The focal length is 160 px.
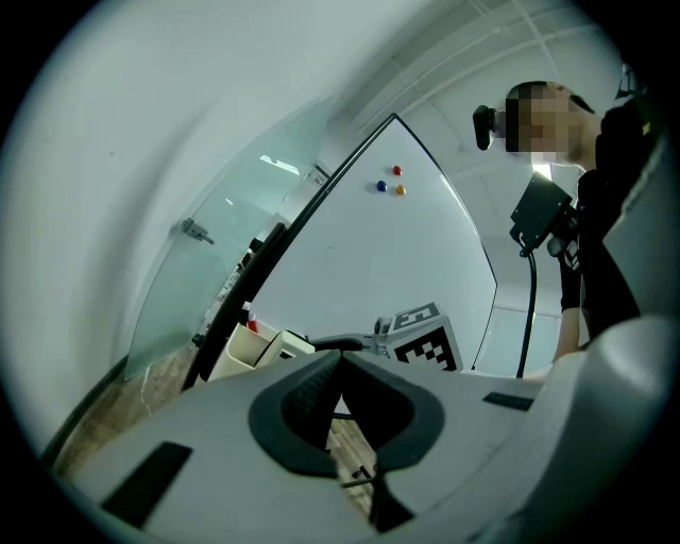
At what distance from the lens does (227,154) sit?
1.823 ft

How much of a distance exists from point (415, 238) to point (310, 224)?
0.971 ft

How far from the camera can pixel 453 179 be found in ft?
6.82

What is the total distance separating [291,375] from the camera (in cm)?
7.2

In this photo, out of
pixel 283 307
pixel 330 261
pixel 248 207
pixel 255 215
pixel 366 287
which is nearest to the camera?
pixel 283 307

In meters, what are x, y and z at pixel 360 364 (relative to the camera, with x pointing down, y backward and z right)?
(0.056, -0.086, 0.013)

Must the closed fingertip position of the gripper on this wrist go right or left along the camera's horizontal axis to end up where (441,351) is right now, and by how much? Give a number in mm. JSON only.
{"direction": "right", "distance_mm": 86}

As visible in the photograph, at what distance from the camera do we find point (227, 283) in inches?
52.49

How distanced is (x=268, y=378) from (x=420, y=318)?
5.66 inches

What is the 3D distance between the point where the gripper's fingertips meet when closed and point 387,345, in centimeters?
4.2

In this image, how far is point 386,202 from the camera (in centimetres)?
37.3

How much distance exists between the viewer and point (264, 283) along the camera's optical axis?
0.855 ft

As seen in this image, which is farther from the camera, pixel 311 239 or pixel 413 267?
pixel 413 267

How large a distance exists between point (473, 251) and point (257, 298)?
0.84 metres

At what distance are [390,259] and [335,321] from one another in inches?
7.67

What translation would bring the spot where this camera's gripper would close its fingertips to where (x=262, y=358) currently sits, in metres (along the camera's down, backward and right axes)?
(0.060, -0.071, -0.106)

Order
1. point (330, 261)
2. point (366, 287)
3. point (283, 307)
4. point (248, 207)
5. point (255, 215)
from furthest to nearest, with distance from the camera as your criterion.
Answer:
1. point (255, 215)
2. point (248, 207)
3. point (366, 287)
4. point (330, 261)
5. point (283, 307)

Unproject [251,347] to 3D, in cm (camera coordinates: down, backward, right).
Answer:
(11.3, -20.4, -12.8)

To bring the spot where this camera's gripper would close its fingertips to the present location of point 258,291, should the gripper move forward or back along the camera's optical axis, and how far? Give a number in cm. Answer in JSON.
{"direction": "forward", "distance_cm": 14.8}

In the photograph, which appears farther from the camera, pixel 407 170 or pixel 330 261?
pixel 407 170

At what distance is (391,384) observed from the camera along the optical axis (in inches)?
2.50

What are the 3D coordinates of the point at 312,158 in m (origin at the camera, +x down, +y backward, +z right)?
(-1.221, -1.524, -0.282)

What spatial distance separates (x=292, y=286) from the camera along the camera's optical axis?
0.28 m

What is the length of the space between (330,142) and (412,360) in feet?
7.86

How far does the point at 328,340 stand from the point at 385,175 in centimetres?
40.6

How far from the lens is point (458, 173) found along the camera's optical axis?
1.93 m

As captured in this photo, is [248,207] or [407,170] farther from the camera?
[248,207]
